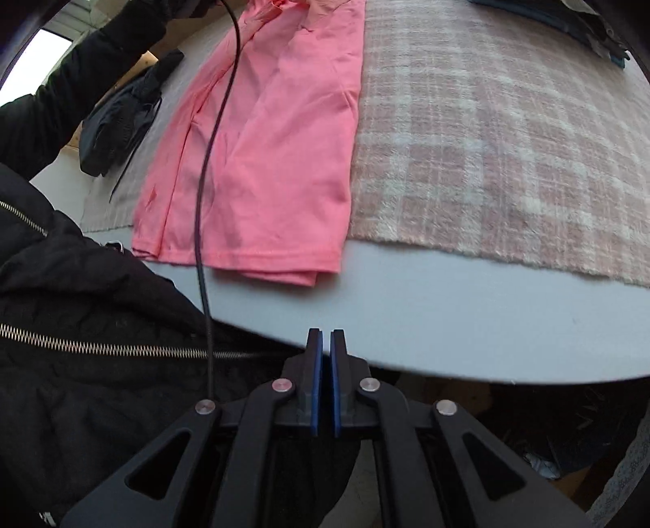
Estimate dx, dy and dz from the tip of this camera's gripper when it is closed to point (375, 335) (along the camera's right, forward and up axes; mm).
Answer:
(26, 2, 2)

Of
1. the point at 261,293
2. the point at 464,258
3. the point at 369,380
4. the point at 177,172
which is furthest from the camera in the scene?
the point at 177,172

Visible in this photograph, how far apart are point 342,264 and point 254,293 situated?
64mm

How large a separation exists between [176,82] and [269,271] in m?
0.456

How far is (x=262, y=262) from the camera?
0.500 ft

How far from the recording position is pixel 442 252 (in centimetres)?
12.3

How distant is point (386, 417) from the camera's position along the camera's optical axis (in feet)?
0.202

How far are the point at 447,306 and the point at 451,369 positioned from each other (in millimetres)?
34

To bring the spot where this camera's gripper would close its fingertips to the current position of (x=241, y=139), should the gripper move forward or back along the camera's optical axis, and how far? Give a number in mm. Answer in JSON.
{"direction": "forward", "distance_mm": 48}

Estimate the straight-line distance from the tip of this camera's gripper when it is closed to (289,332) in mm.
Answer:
31

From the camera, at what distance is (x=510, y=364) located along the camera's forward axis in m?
0.100

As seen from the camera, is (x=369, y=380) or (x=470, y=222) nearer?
(x=369, y=380)

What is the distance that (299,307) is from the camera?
150 mm

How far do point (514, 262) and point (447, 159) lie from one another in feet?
0.234

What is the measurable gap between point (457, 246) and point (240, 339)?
16.3 cm

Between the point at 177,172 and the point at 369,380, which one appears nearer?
the point at 369,380

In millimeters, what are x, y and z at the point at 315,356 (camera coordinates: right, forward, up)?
(-4, 96, -34)

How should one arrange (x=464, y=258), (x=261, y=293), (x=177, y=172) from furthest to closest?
(x=177, y=172) > (x=261, y=293) > (x=464, y=258)

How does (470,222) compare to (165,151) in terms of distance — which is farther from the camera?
(165,151)

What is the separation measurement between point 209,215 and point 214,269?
0.044m

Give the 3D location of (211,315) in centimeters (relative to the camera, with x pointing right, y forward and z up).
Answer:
(-8.8, 17.8, -3.3)

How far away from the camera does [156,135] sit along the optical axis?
0.281 metres

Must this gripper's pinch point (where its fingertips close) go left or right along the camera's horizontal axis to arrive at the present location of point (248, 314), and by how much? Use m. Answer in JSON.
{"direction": "left", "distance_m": 0.053}

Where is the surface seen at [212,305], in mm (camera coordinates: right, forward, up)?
(-87, 179, -26)

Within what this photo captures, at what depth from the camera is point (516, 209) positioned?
0.108 metres

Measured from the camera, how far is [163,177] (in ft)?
0.749

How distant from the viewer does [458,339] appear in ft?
0.374
